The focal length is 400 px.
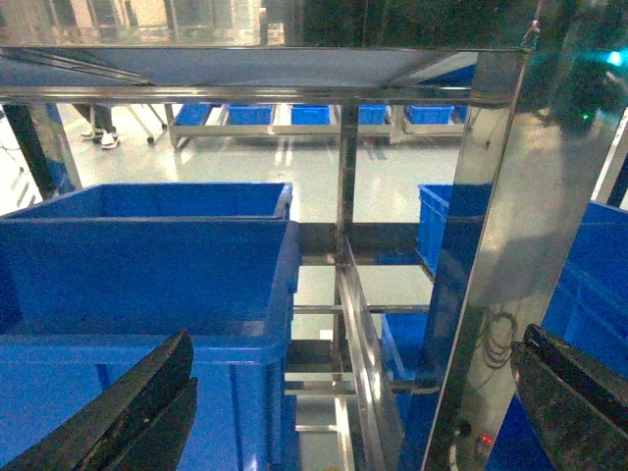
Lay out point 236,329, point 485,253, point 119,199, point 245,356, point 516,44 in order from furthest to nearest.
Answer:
point 119,199 > point 236,329 > point 245,356 > point 485,253 > point 516,44

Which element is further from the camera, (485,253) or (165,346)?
(485,253)

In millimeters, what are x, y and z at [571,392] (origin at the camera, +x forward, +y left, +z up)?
(79, -50, -30)

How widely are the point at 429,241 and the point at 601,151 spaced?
0.764 m

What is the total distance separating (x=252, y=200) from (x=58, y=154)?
0.445 m

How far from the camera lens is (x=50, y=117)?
2.801ft

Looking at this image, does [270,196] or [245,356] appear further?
[270,196]

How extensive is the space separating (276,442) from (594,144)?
0.349 metres

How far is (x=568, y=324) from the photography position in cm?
42.1

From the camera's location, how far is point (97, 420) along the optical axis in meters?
0.070

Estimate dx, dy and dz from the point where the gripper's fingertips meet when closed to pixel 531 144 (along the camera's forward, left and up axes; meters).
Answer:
(0.030, -0.060, 0.056)

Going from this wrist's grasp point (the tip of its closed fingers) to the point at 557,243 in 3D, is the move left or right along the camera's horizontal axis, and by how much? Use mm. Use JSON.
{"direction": "right", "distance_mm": 79}

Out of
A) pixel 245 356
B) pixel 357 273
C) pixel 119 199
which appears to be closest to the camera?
pixel 245 356

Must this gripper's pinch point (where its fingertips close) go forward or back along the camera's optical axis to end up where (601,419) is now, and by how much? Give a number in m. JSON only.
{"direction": "back", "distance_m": 0.027}

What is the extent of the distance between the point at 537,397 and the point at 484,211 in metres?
0.074

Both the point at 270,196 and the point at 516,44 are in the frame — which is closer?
the point at 516,44

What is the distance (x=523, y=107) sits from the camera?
5.04 inches

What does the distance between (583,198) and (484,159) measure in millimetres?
37

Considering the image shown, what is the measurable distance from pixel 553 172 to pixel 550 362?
0.073m

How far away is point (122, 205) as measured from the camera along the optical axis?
0.922m

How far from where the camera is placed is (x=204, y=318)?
629 mm

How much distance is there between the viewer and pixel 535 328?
96 millimetres

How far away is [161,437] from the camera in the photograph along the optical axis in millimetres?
85

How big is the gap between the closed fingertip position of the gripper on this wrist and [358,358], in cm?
49.4

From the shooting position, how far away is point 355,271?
76.4cm

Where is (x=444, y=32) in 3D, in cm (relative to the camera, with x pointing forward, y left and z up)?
(12.5, -3.9, 6.8)

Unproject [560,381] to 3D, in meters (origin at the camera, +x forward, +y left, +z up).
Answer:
(0.082, -0.050, -0.028)
